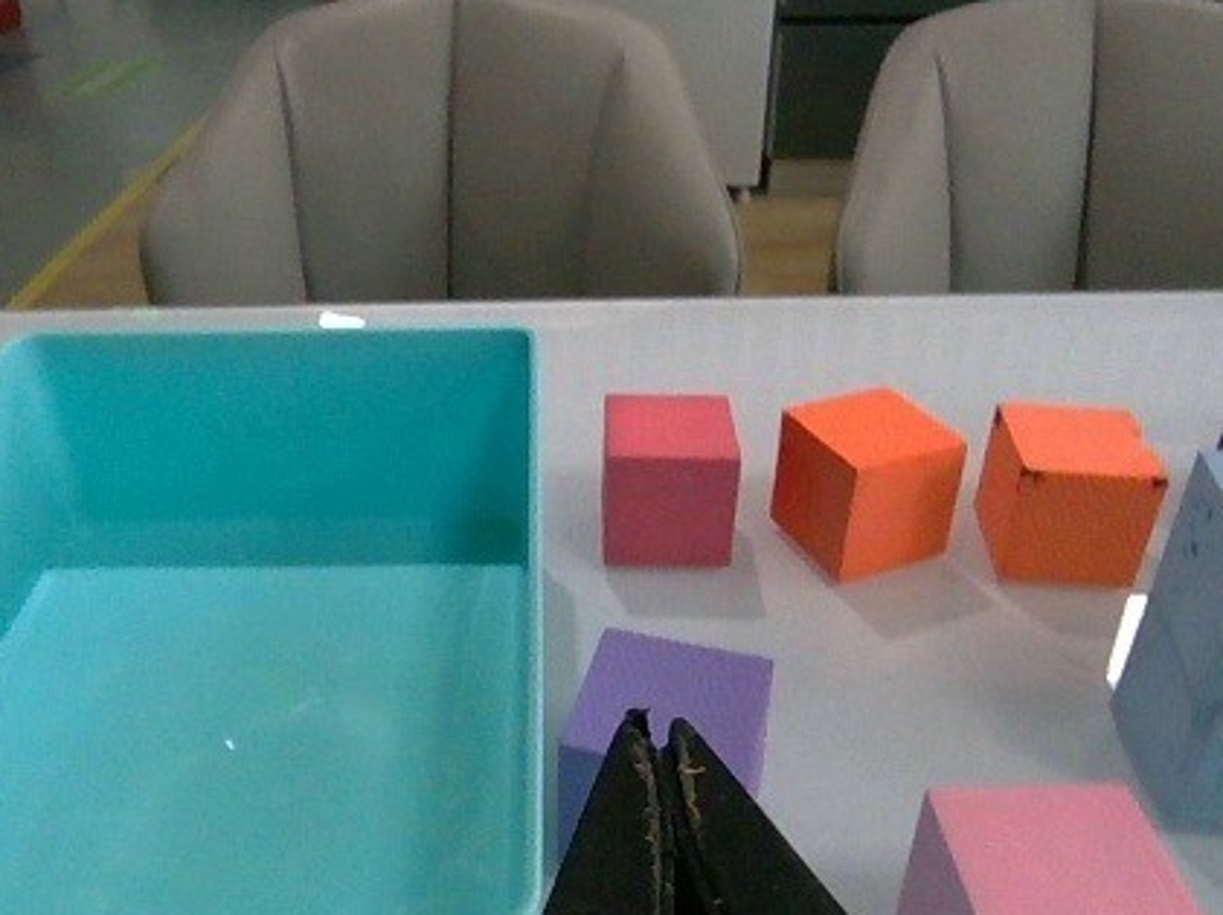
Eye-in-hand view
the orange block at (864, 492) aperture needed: 78 mm
